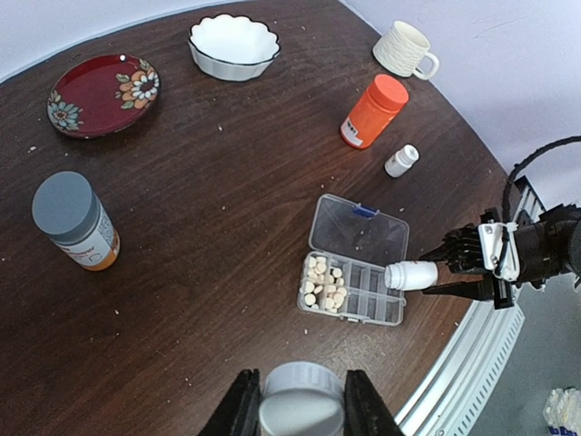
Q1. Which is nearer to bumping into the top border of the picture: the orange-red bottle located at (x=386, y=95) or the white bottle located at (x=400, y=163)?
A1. the orange-red bottle

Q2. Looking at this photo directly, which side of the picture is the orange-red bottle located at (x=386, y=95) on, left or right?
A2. right

